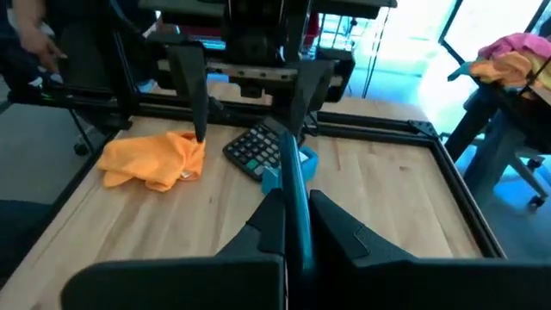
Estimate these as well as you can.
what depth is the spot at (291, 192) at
It's about 0.10 meters away.
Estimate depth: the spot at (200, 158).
I'd estimate 0.55 meters.
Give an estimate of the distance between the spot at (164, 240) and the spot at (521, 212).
Estimated: 2.04 meters.
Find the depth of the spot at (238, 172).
The depth is 0.57 meters.
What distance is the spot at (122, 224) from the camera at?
0.46 meters or so.
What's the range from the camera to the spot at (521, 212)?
Roughly 1.64 meters.
